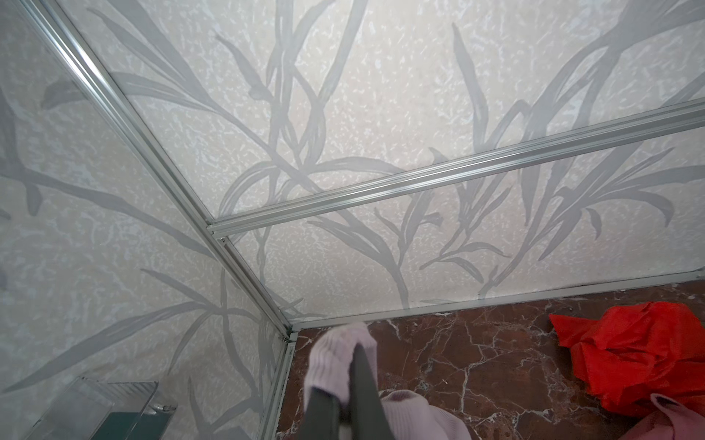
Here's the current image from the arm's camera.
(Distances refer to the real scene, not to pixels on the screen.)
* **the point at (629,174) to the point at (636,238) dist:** 0.18 meters
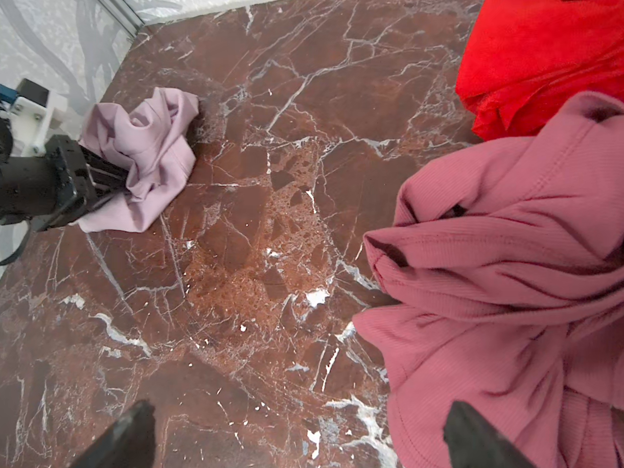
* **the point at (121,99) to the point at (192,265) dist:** 0.39 meters
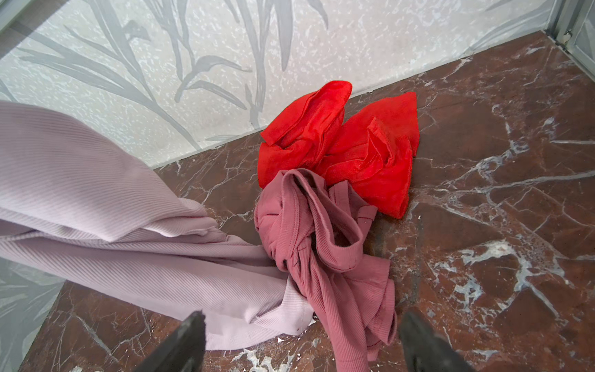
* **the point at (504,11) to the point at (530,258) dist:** 0.40 meters
